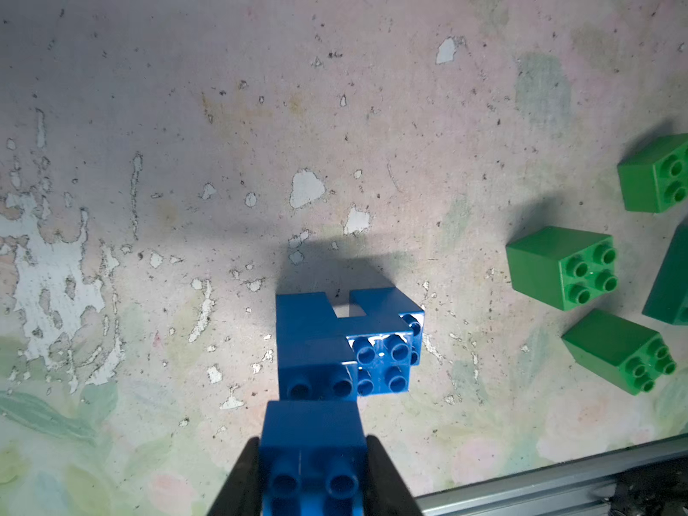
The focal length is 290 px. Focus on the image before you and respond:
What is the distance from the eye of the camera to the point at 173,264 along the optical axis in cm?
15.6

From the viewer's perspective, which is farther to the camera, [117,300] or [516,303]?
[516,303]

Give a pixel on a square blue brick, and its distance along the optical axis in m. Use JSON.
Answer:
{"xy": [312, 429], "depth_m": 0.082}

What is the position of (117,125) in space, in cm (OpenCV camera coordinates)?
(-11.3, -6.1, 13.6)

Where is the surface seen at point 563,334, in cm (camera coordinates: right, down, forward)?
(16.3, 5.5, 23.5)

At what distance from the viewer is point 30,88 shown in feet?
0.409

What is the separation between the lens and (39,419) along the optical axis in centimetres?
15.7

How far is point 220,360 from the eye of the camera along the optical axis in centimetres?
17.6

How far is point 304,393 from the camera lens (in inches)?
4.42

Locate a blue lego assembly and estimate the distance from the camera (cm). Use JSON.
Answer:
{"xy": [344, 344], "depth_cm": 12.8}

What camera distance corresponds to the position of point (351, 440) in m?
0.079

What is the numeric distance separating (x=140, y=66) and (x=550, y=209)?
246 mm

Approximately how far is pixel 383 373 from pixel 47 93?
0.673ft

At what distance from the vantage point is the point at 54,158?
0.434ft

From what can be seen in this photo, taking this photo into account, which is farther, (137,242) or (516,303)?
(516,303)

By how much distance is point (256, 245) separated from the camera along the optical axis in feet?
0.542

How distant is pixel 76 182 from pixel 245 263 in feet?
0.305

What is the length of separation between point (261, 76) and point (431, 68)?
3.55 inches
